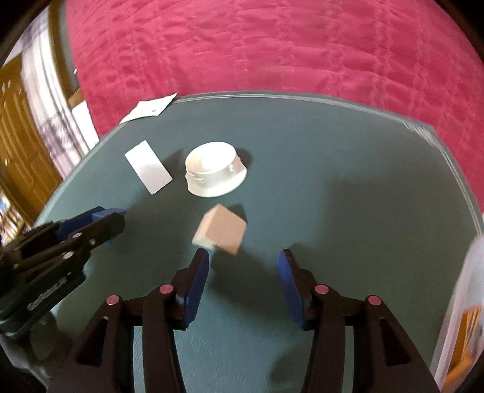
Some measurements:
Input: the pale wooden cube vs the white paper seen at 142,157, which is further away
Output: That's the white paper.
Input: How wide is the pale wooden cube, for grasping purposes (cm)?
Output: Probably around 3.5cm.
